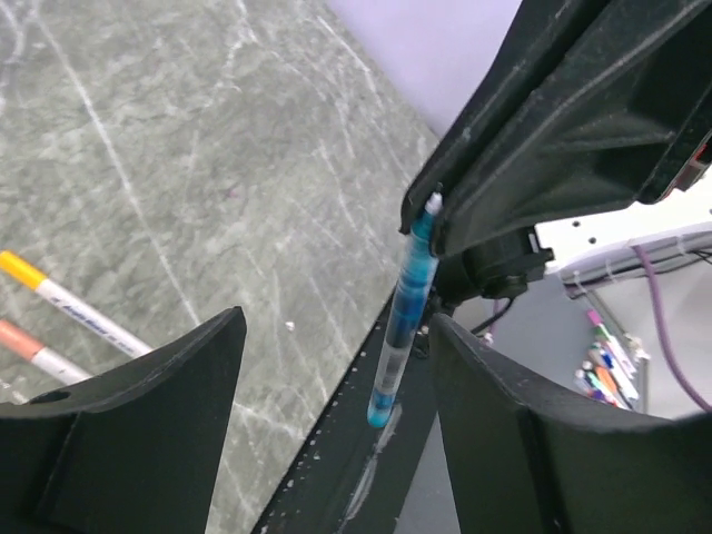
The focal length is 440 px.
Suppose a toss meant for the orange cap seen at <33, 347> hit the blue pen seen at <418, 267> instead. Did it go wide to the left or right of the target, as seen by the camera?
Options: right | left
right
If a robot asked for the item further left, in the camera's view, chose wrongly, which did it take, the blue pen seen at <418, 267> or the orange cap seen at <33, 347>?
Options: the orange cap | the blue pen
the blue pen
